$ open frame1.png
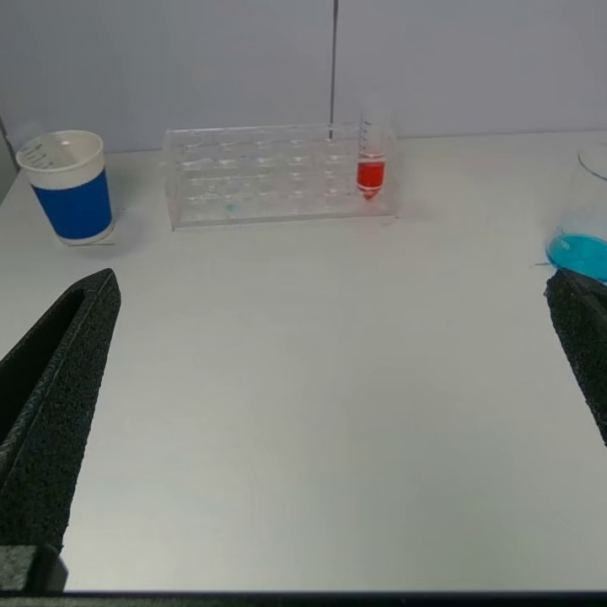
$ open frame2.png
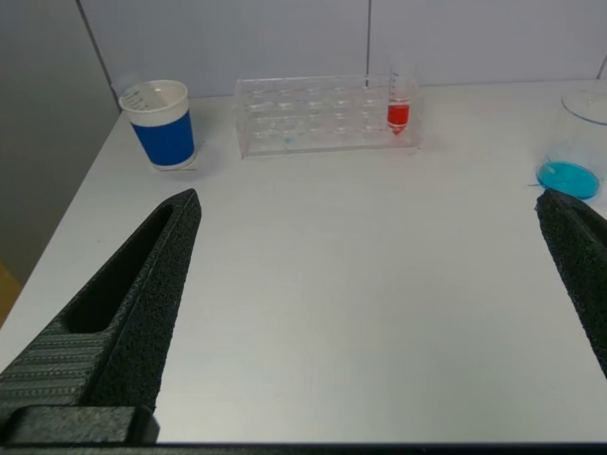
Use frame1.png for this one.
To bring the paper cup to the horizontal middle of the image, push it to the right.
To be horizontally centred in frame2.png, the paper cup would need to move right.
